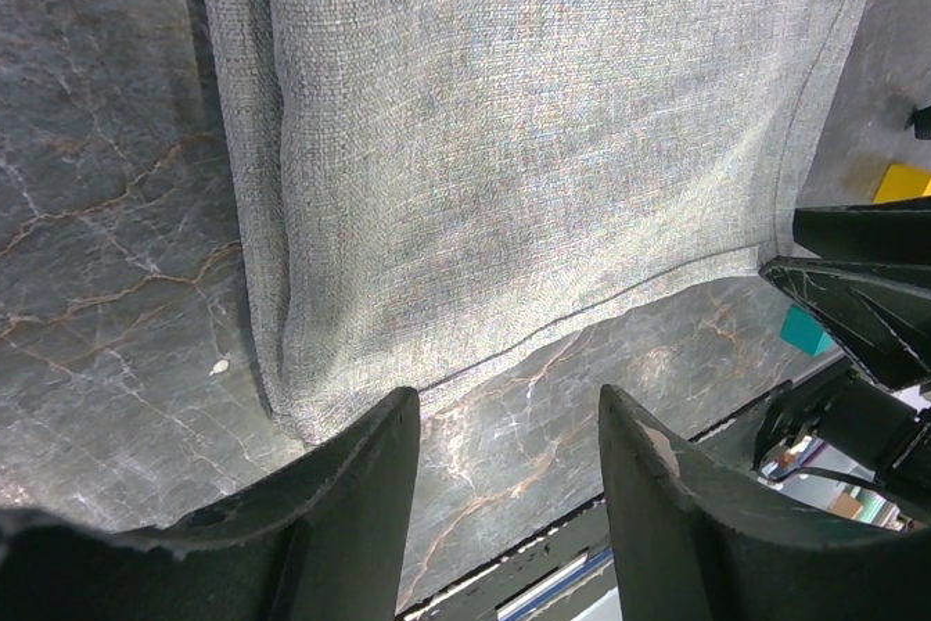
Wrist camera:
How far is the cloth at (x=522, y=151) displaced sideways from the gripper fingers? Right 5 mm.
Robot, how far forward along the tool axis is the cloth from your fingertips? Approximately 65 mm.
